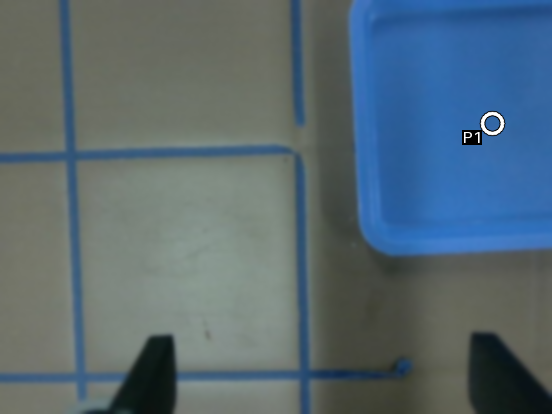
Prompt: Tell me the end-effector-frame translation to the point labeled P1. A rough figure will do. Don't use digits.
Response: Right by nineteen centimetres, up by six centimetres, forward by thirty-four centimetres.

